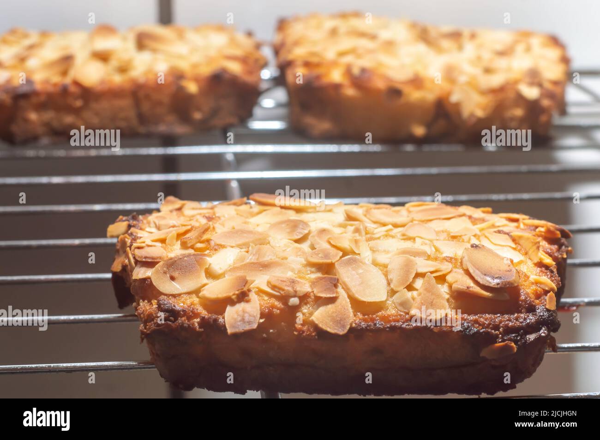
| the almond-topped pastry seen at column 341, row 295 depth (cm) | 22 |
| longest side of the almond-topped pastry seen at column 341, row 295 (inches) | 4 |
